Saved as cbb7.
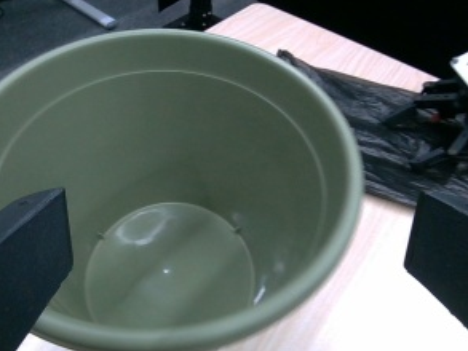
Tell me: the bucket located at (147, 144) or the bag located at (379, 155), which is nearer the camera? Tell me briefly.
the bucket
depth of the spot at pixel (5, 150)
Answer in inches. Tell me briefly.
Around 7.9 inches.
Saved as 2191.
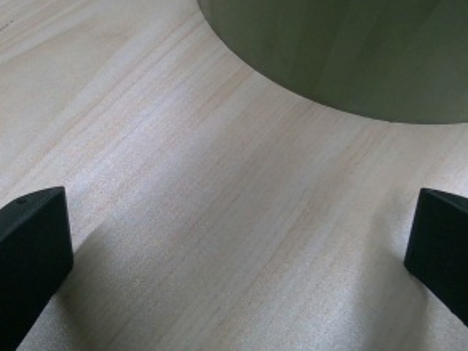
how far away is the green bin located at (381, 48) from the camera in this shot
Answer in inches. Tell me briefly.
I'd estimate 3.8 inches.
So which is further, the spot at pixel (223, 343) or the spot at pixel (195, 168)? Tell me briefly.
I'd go with the spot at pixel (195, 168).
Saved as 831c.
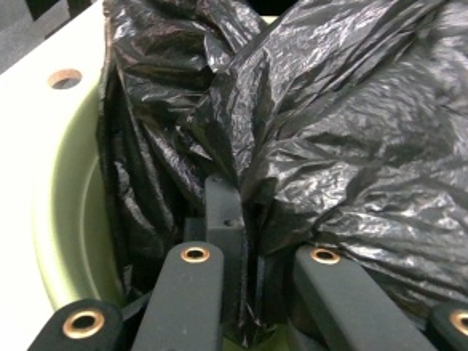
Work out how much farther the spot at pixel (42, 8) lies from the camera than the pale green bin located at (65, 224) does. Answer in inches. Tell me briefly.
About 50.6 inches further away.
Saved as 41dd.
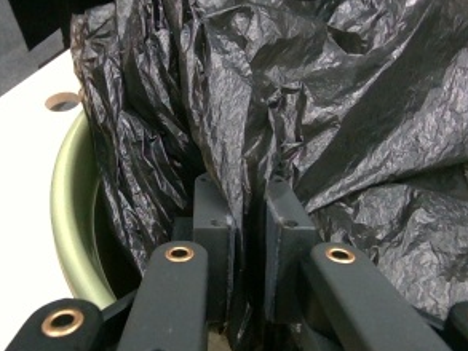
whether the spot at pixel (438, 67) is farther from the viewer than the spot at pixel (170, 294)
yep
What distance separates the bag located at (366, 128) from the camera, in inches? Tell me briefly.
Its depth is about 6.6 inches.
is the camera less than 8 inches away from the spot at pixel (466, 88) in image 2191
yep
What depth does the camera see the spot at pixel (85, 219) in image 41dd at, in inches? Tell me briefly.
Looks like 5.8 inches.
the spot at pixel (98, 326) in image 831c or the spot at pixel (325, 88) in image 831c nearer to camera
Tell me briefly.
Going with the spot at pixel (98, 326) in image 831c.
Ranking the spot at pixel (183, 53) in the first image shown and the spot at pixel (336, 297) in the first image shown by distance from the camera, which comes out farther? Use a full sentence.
The spot at pixel (336, 297) in the first image shown is further away.
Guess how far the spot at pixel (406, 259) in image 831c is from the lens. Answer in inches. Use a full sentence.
The camera is 3.1 inches from the spot at pixel (406, 259) in image 831c.
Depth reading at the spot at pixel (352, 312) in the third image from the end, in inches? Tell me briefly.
It's roughly 3.8 inches from the lens.
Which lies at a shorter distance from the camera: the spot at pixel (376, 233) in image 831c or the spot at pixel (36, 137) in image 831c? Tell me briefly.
Going with the spot at pixel (376, 233) in image 831c.
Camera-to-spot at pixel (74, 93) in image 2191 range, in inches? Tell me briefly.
Roughly 4.8 inches.
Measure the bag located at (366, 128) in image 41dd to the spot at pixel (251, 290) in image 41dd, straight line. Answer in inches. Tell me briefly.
Looks like 4.2 inches.
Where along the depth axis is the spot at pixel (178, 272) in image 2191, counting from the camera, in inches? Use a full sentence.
The camera is 3.8 inches from the spot at pixel (178, 272) in image 2191.
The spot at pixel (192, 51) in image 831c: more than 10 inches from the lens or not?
nope
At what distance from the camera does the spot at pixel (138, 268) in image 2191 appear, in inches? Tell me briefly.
Close to 3.8 inches.
